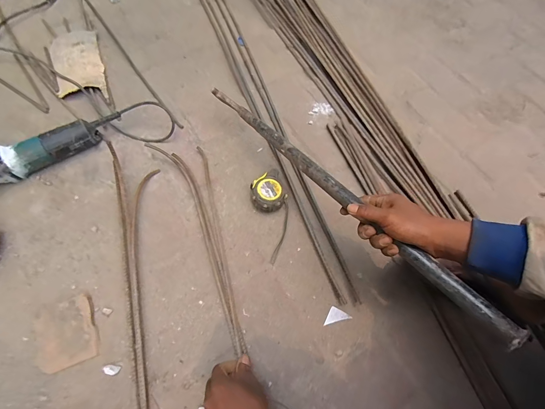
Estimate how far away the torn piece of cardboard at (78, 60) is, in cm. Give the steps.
Endpoints: (76, 30), (76, 91)
Real size ≈ 16.6 cm
Size in pixels = 91 - 30 = 61 px
Focal length ≈ 300 px
Distance = focal length × real size / size in pixels = 300 × 16.6 / 61 = 81.6 cm
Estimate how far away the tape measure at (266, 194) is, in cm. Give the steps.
Endpoints: (261, 175), (275, 211)
Real size ≈ 8.3 cm
Size in pixels = √((275 - 261)² + (211 - 175)²) = 39 px
Distance = focal length × real size / size in pixels = 300 × 8.3 / 39 = 63.8 cm
